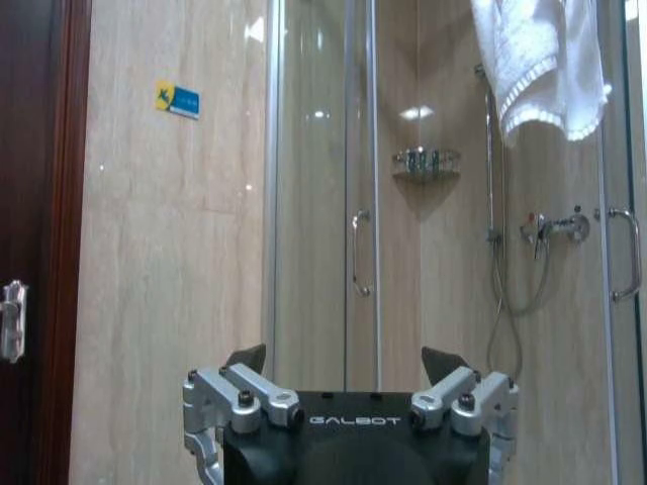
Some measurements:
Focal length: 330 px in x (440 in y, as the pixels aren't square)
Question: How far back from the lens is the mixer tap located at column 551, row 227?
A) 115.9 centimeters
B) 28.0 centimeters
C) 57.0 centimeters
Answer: A

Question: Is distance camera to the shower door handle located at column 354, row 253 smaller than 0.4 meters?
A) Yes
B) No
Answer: B

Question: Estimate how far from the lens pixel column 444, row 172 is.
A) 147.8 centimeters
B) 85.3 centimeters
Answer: A

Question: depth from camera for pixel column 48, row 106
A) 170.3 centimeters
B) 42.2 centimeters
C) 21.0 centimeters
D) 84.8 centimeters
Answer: D

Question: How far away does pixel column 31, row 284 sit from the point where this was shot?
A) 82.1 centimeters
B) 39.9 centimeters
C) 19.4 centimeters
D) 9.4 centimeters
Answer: A

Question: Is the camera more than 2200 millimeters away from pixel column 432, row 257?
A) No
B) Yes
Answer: A

